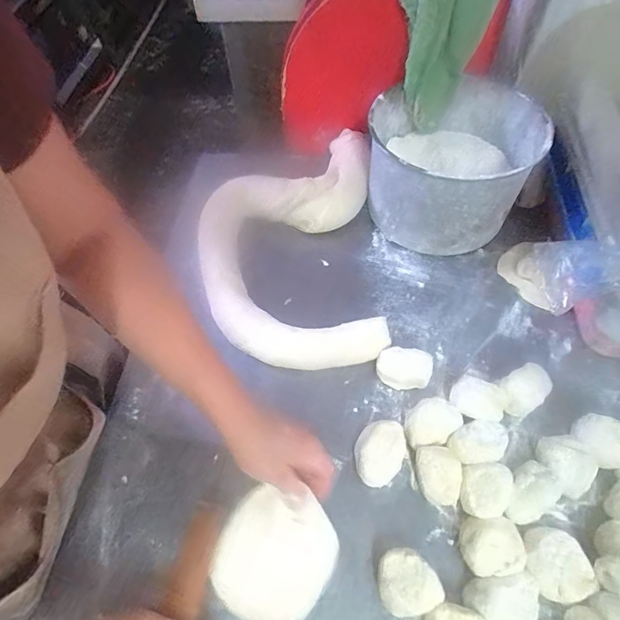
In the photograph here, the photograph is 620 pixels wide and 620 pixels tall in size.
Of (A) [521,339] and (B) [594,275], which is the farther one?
(A) [521,339]

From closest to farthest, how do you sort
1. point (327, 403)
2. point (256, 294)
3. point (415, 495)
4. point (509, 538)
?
point (509, 538)
point (415, 495)
point (327, 403)
point (256, 294)

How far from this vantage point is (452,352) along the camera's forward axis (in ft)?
1.631

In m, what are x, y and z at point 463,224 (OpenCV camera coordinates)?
(0.192, -0.106, 0.512)

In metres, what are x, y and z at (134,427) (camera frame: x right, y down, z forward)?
(-0.199, 0.133, 0.466)

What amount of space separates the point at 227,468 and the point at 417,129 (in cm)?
52.4

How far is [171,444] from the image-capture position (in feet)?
1.491

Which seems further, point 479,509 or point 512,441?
point 512,441

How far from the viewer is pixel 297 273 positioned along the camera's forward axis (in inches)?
22.37

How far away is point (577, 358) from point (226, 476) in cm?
42.4

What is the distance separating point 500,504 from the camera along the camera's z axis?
38.2 cm

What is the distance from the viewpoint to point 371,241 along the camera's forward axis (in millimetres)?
592

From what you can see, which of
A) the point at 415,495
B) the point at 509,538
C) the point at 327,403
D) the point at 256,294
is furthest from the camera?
the point at 256,294

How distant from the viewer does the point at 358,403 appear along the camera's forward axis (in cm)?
46.7

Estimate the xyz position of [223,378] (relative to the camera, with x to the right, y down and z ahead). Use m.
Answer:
(-0.075, 0.060, 0.356)

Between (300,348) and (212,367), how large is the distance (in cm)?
15.2

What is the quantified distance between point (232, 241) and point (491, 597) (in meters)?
0.481

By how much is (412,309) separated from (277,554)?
31.8 cm

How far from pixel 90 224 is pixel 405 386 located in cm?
34.3

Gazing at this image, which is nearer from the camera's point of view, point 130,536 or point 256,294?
point 130,536

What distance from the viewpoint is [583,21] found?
506 millimetres

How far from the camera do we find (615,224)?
15.52 inches

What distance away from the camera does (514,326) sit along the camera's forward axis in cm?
51.0
